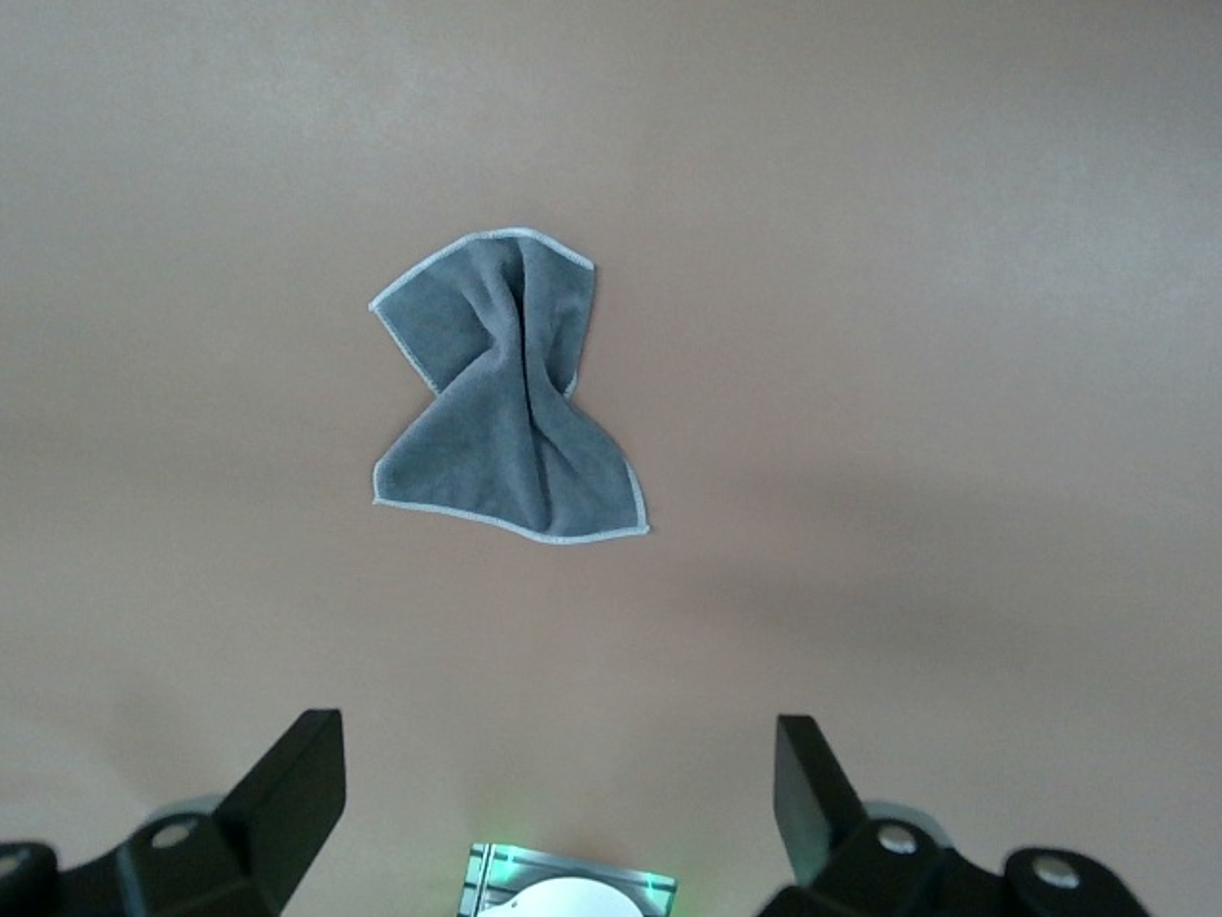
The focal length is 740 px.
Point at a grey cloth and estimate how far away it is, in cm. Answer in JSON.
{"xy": [489, 316], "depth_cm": 53.7}
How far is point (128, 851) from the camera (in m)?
0.10
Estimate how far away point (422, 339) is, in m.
0.56
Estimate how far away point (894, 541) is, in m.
0.59
